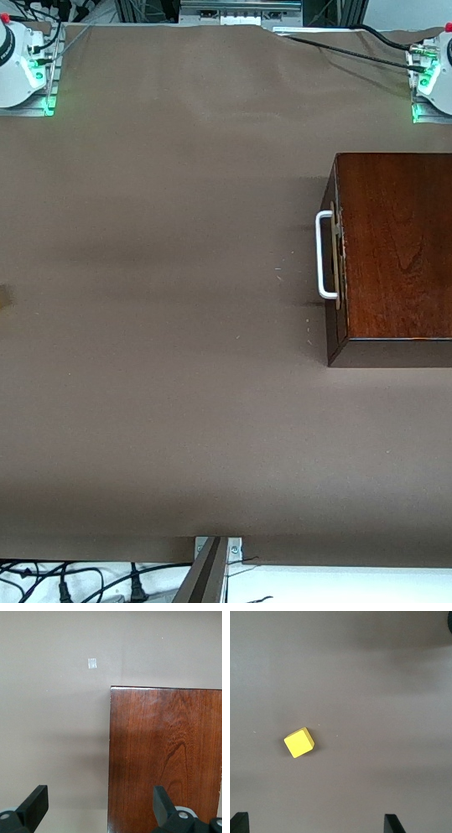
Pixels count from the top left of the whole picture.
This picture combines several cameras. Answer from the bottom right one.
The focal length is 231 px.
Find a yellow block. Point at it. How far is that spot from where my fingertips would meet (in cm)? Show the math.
Where the fingertips would meet: pixel (318, 819), depth ~ 16.4 cm
Yellow block: pixel (300, 742), depth ~ 50.9 cm
Forward = object depth - fingertip depth = 50.9 - 16.4 = 34.5 cm
Right of the fingertips ~ -6.4 cm
Down from the fingertips ~ -4.4 cm
Total distance = sqrt(forward**2 + right**2 + down**2) = sqrt(34.5**2 + (-6.4)**2 + (-4.4)**2) = 35.4 cm
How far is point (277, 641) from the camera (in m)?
0.52
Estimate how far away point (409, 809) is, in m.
0.59
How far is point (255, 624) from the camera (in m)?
0.51
